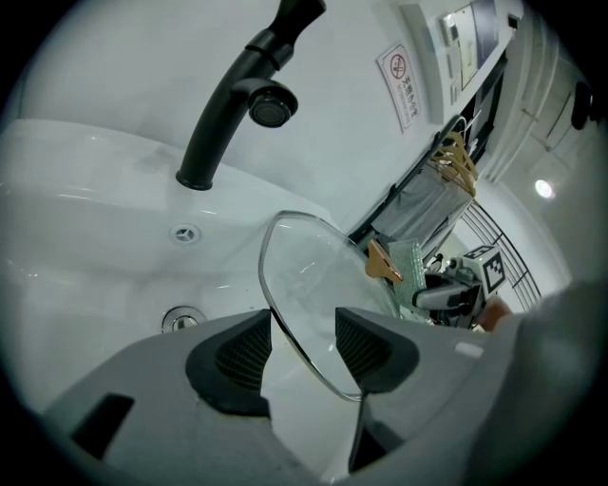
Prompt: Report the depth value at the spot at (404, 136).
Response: about 35.2 centimeters

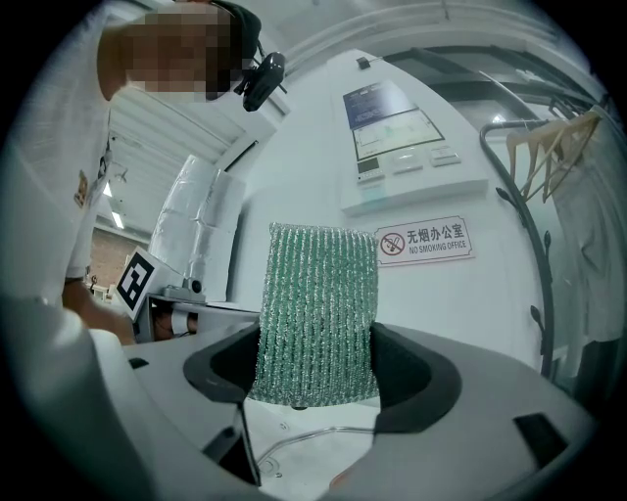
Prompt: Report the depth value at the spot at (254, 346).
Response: about 7.2 centimeters

